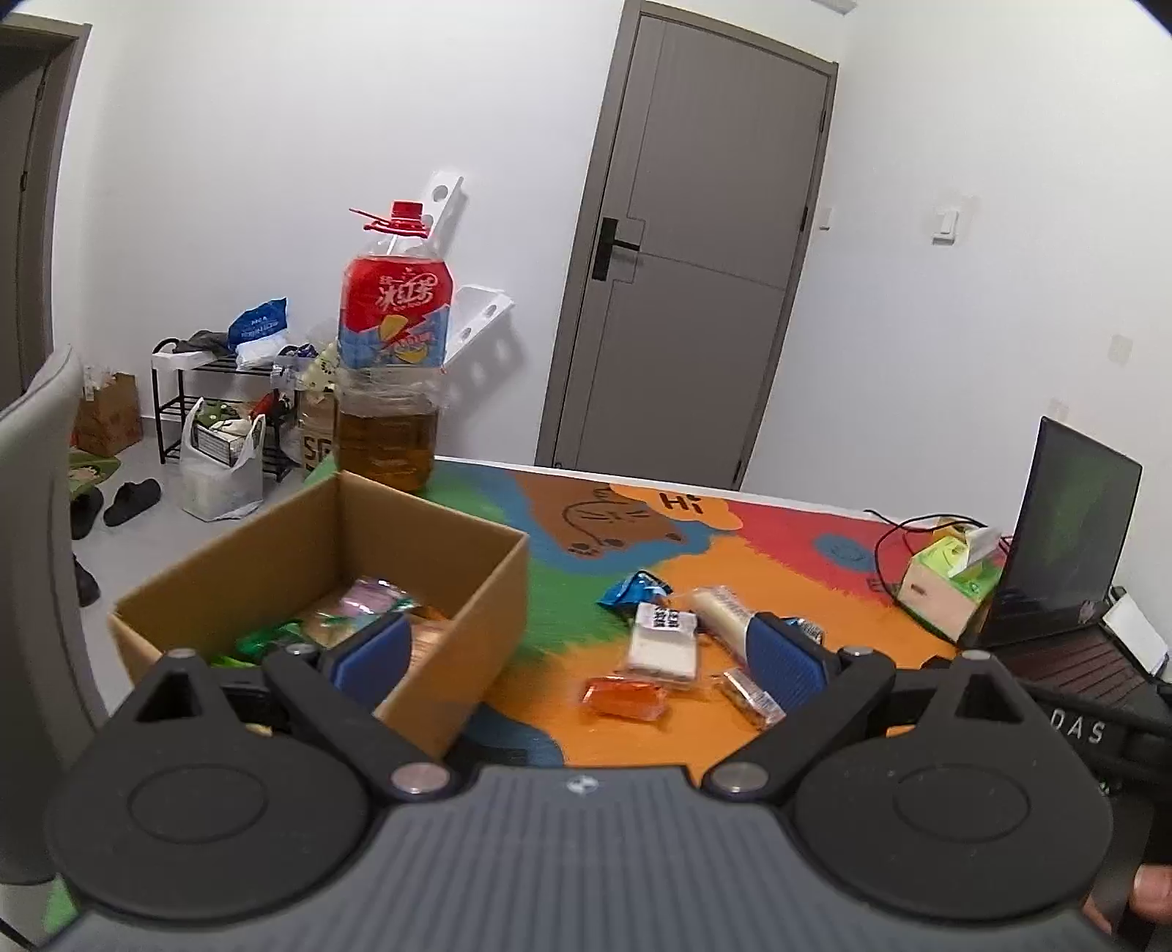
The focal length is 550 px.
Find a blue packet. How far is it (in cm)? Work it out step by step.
Pixel: (641, 586)
Edge pixels: (611, 610), (661, 580)
Span in pixels = √((661 − 611)² + (610 − 580)²) = 58 px
Physical span ≈ 4.8 cm
Distance = focal length × physical span / span in pixels = 550 × 4.8 / 58 = 45.5 cm
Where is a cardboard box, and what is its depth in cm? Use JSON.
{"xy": [348, 526], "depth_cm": 37.2}
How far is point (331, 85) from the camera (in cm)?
143.5
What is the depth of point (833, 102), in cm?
156.8
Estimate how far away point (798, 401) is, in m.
1.85
